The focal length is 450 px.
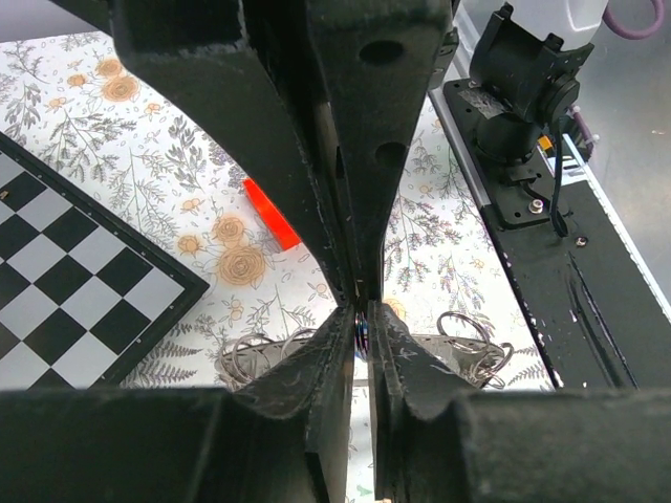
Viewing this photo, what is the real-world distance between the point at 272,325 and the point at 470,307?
6.85 inches

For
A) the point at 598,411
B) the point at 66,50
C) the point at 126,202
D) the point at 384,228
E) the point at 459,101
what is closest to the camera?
the point at 598,411

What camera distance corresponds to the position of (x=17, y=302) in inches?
15.21

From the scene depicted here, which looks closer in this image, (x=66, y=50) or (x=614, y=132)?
(x=614, y=132)

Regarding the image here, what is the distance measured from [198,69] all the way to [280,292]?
1.112ft

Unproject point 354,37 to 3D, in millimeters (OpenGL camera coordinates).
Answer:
(3, 32, -68)

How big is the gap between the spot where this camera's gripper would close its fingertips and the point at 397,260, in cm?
27.3

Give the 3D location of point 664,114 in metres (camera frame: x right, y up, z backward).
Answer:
(0.380, 0.158, -0.492)

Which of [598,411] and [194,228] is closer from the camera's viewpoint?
[598,411]

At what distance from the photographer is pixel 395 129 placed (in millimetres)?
94

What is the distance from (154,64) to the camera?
0.071m

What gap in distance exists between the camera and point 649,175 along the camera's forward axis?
0.452 meters

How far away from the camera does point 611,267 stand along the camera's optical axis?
401 millimetres

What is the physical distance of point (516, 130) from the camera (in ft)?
1.359

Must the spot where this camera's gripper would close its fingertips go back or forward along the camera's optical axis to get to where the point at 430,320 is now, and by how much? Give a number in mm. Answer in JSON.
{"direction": "forward", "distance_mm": 239}

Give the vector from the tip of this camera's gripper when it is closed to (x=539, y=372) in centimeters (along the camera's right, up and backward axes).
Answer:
(16.2, -8.1, -21.4)

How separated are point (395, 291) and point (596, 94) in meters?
0.354

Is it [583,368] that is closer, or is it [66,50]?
[583,368]

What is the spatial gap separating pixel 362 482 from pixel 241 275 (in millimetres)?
201

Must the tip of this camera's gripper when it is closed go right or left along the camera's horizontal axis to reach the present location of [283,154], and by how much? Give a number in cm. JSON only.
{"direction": "left", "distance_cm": 1.9}

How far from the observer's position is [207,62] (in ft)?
0.236

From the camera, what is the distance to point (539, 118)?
37.8 centimetres

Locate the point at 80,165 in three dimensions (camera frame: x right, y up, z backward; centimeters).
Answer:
(-26.2, 8.9, -48.2)

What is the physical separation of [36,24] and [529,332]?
68.1 centimetres

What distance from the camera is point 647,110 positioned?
1.629 ft

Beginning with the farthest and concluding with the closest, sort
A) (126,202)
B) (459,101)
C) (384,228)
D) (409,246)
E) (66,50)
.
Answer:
(66,50) → (459,101) → (126,202) → (409,246) → (384,228)

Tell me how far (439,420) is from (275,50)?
69 mm
